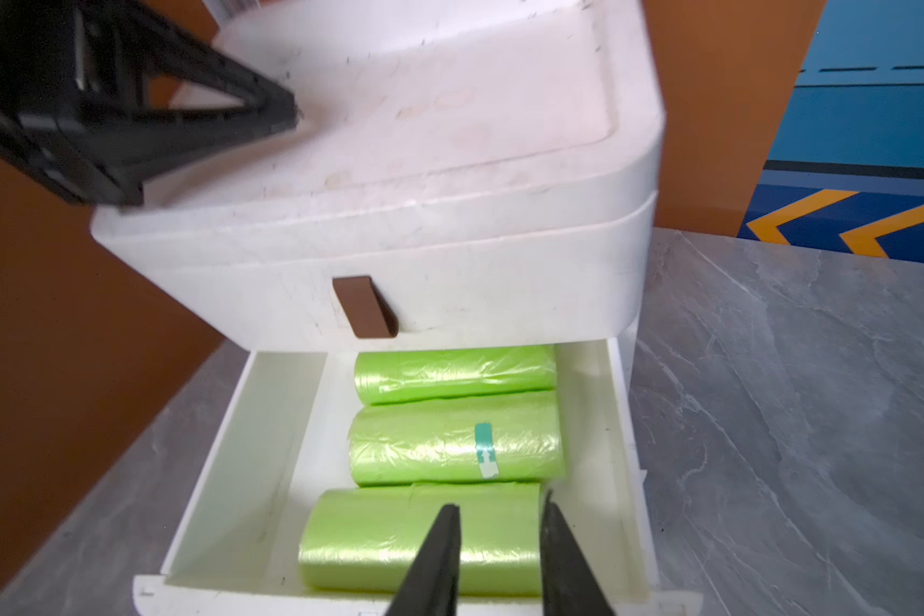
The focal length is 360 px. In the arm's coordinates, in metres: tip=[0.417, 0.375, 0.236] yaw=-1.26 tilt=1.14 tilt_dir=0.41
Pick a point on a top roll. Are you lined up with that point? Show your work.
Top roll: pixel (413, 376)
Where the gripper would land if it went straight down: (566, 588)
Gap right in the image ≈ -0.078 m
Gap up in the image ≈ 0.098 m
Image right, in the arm's axes = (cos(yaw), sin(yaw)) = (cos(-1.26), sin(-1.26)) = (0.306, -0.952)
Image up, in the arm's axes = (-sin(yaw), cos(yaw)) = (0.952, 0.306)
Move = gap right * image right + gap up * image up = -0.078 * (0.306, -0.952) + 0.098 * (0.952, 0.306) = (0.069, 0.104) m
New position = tip + move = (0.417, 0.375) + (0.069, 0.104) = (0.486, 0.479) m
Length of the move = sqrt(0.069^2 + 0.104^2) = 0.125 m
Lined up (within 0.02 m)? 0.125 >= 0.02, so no
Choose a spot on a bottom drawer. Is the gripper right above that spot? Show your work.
Bottom drawer: pixel (266, 443)
Where the gripper would land if it went straight down: (566, 588)
Gap right in the image ≈ -0.189 m
Gap up in the image ≈ 0.071 m
Image right, in the arm's axes = (cos(yaw), sin(yaw)) = (cos(-1.26), sin(-1.26)) = (0.306, -0.952)
Image up, in the arm's axes = (-sin(yaw), cos(yaw)) = (0.952, 0.306)
Move = gap right * image right + gap up * image up = -0.189 * (0.306, -0.952) + 0.071 * (0.952, 0.306) = (0.010, 0.202) m
New position = tip + move = (0.417, 0.375) + (0.010, 0.202) = (0.427, 0.577) m
Length of the move = sqrt(0.010^2 + 0.202^2) = 0.202 m
Lined up (within 0.02 m)? 0.202 >= 0.02, so no
